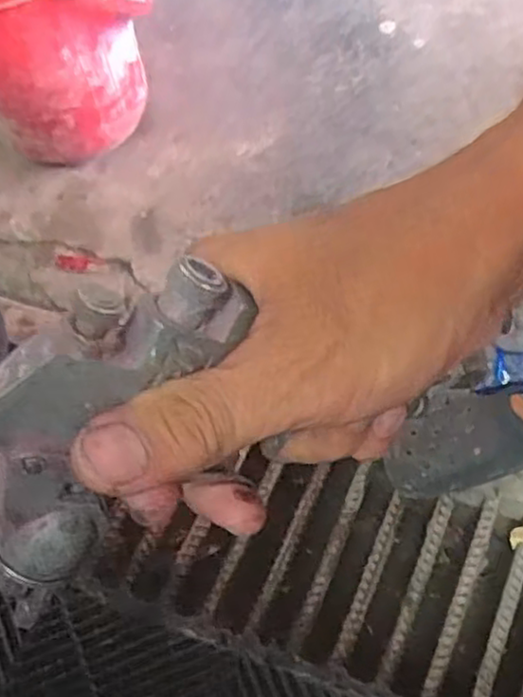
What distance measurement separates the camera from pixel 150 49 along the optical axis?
41.96 inches

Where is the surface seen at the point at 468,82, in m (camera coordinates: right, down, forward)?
(0.271, -0.323, 0.978)

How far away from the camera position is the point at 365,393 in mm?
196

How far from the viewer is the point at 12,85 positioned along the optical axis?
86.7 cm

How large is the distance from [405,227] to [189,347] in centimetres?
6.6

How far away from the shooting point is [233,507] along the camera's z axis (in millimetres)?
237

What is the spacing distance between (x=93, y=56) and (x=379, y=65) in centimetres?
35.3

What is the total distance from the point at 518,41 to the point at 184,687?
890 mm

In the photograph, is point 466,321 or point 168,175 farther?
point 168,175

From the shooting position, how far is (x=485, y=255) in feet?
0.652

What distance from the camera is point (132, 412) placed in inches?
7.70

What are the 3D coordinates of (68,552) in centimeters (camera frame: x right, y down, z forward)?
(-6.1, 6.7, 22.7)

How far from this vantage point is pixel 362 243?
0.200 m

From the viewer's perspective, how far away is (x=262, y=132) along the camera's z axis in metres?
0.961

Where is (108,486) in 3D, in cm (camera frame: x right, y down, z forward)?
(-3.9, 3.8, 18.6)

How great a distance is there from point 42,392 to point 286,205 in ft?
2.397

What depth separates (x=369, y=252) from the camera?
0.198 m

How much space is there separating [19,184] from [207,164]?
0.230 metres

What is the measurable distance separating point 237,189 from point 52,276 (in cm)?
24.2

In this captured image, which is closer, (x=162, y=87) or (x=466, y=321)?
(x=466, y=321)
